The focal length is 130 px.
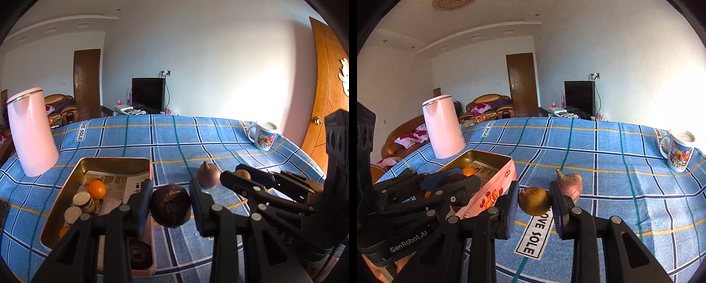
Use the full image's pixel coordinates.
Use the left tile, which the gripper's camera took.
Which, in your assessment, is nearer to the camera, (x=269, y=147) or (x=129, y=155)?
(x=129, y=155)

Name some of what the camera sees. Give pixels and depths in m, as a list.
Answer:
- dark round fruit (170, 205): 0.096 m

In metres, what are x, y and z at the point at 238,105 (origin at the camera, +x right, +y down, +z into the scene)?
(0.653, -0.418, 1.110)

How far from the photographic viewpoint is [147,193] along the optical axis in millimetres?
97

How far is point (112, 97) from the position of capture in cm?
308.2

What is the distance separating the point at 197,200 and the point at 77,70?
4536 millimetres

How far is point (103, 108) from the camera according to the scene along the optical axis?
3795mm

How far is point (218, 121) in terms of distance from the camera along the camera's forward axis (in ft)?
1.59

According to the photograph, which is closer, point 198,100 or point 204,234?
point 204,234

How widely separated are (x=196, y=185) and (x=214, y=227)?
44 millimetres

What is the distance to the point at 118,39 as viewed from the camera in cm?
219.3

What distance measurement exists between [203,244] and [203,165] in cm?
14.7

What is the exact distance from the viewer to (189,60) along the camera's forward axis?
1287mm

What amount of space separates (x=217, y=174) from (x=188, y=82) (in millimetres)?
1447

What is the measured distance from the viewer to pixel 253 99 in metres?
0.98

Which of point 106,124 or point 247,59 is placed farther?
point 247,59

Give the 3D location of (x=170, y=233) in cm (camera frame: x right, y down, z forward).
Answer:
(0.0, 12.3, 16.4)

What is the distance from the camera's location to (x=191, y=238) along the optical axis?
15.9cm
